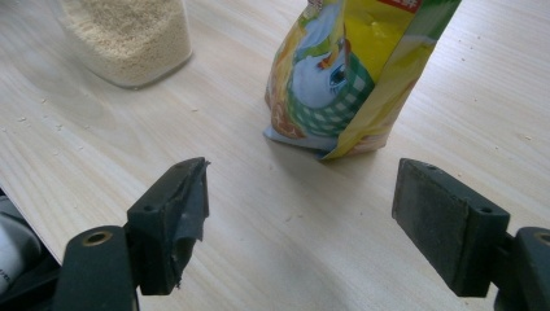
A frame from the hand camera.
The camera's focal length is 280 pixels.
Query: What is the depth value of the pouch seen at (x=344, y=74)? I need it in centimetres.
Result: 10.4 centimetres
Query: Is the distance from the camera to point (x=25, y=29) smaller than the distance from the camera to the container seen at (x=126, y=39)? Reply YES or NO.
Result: NO
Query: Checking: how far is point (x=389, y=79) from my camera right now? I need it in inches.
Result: 3.6 inches
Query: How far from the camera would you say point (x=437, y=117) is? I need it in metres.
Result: 0.206 metres
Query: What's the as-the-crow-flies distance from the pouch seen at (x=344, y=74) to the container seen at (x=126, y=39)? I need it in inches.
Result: 5.9 inches
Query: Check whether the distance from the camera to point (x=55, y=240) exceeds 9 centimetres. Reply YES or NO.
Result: YES
